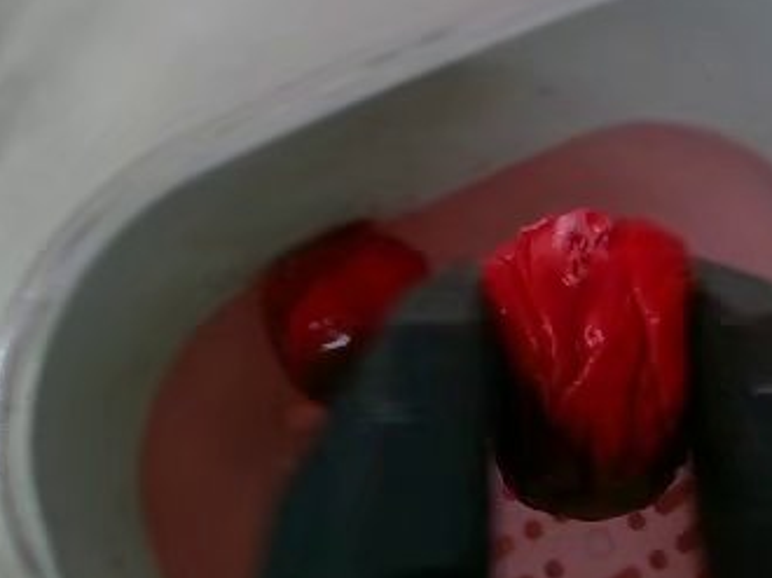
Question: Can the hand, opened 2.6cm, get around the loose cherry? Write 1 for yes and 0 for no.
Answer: 1

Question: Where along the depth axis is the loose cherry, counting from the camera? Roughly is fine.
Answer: 8cm

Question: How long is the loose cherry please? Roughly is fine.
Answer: 3cm

